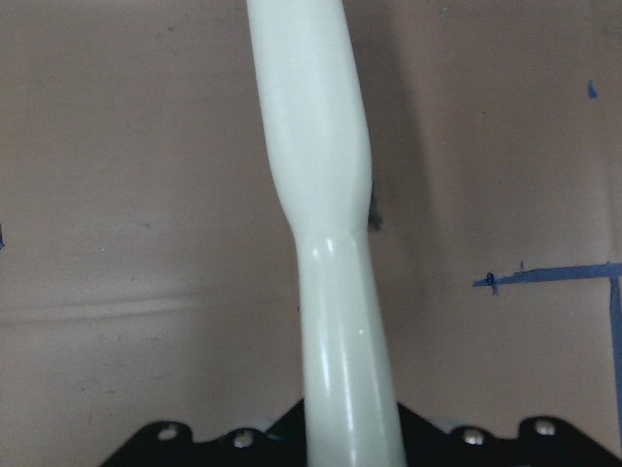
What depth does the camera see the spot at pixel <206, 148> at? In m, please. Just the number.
0.339
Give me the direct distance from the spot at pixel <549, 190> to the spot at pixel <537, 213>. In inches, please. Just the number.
0.8
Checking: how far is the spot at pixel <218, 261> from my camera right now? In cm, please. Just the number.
33.5
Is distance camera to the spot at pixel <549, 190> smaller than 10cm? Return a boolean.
False
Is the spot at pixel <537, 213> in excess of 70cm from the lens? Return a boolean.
False
